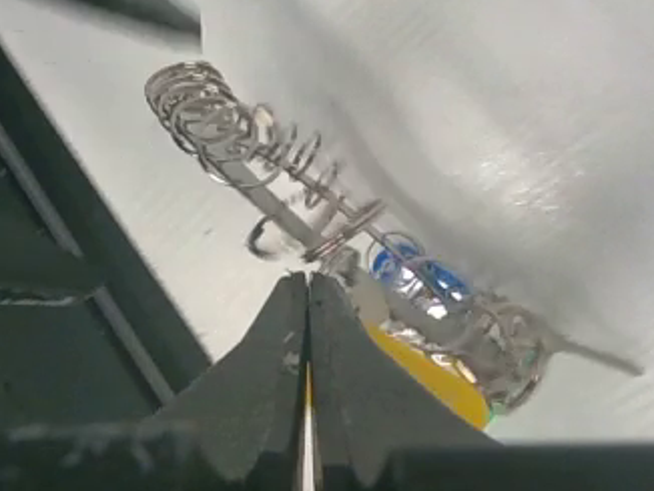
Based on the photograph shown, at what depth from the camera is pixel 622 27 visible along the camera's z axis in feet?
0.936

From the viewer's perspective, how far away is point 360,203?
0.321 meters

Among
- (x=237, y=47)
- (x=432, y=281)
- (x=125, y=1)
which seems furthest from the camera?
(x=237, y=47)

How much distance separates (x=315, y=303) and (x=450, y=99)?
7.84 inches

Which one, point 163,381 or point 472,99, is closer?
point 472,99

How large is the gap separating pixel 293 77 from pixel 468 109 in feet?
0.247

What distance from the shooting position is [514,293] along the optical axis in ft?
0.991

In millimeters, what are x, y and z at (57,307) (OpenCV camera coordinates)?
(-127, 29, 369)

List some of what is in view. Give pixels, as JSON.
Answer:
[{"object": "ring", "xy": [309, 187]}]

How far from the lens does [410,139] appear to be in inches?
12.32

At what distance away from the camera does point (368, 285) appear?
1.026ft

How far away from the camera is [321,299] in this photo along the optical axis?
0.129m

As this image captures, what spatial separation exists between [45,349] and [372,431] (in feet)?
1.069

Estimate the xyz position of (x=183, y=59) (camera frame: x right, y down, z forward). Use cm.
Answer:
(-6.4, -8.4, 34.5)

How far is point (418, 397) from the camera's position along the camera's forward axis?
90 millimetres

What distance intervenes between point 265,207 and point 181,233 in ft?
0.144

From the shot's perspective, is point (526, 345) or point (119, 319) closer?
point (526, 345)

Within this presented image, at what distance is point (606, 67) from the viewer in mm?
288
